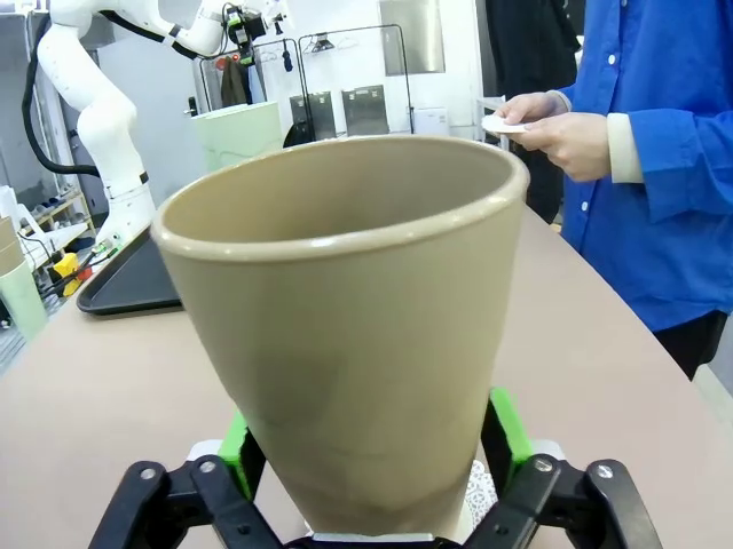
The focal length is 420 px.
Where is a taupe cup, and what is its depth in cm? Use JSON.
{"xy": [339, 269], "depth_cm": 5.7}
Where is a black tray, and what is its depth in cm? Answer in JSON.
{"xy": [133, 283], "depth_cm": 43.2}
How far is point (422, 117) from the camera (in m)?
3.91
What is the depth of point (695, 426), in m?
0.18
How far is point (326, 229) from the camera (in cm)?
13.1
